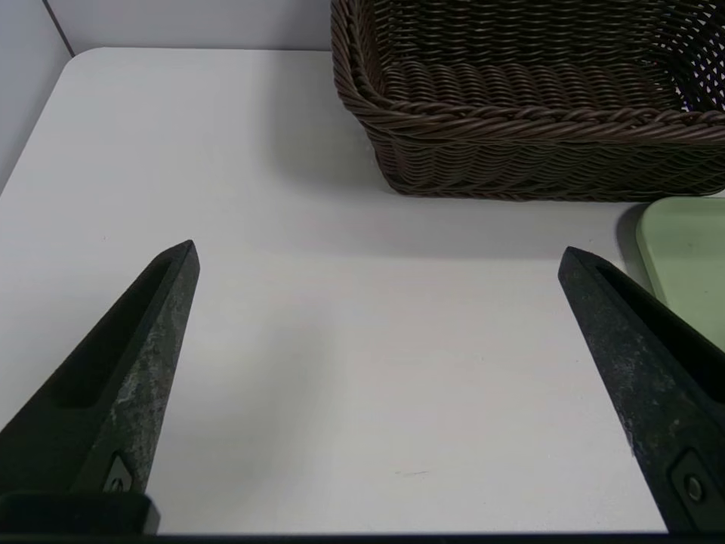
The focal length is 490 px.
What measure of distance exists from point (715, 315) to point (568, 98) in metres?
0.185

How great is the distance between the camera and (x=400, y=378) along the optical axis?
27.0 centimetres

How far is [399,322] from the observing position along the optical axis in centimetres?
28.8

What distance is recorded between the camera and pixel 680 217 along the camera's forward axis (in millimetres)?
330

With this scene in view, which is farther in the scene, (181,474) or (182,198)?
(182,198)

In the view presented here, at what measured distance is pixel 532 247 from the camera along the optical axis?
1.048 ft

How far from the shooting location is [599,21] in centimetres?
37.9

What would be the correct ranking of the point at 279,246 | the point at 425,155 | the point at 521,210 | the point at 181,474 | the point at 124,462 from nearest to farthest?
the point at 124,462, the point at 181,474, the point at 425,155, the point at 279,246, the point at 521,210

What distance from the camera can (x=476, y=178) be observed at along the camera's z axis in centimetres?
30.9

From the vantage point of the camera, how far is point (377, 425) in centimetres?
25.5

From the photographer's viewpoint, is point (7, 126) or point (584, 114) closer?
point (584, 114)

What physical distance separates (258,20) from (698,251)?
36.7cm

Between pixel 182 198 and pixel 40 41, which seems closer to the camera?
pixel 182 198

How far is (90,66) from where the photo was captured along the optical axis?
0.400 m

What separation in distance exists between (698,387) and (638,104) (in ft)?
1.202

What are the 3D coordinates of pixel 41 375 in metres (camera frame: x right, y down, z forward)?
(-0.179, 0.058, 0.261)

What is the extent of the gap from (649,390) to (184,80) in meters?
0.406

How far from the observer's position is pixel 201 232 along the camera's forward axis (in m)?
0.315

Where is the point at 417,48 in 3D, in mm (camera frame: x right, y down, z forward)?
(43, -177, 388)

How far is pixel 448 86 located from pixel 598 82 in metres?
0.121

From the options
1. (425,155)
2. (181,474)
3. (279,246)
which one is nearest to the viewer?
(181,474)

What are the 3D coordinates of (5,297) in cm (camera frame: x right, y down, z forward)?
(-21.8, 1.6, 28.5)

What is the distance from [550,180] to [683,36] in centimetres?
18.8
